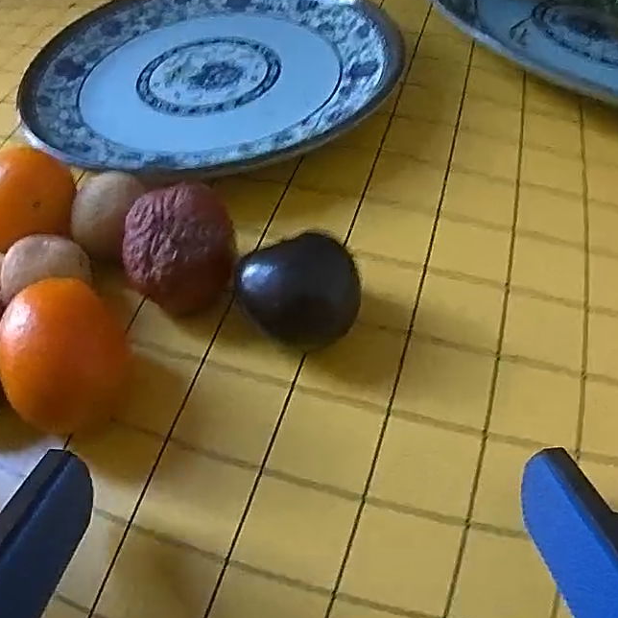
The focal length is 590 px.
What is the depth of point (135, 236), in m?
0.140
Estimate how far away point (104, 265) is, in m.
0.163
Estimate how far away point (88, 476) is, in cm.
10.5
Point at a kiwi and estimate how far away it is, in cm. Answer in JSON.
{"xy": [44, 268], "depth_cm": 13.7}
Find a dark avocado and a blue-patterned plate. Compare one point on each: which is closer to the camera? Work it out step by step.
Dark avocado: pixel (298, 289), depth ~ 13.1 cm
Blue-patterned plate: pixel (365, 71), depth ~ 20.9 cm
Compare the depths: 13.1 < 20.9
Answer: dark avocado
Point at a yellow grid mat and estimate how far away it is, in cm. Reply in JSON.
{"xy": [547, 378], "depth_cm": 14.0}
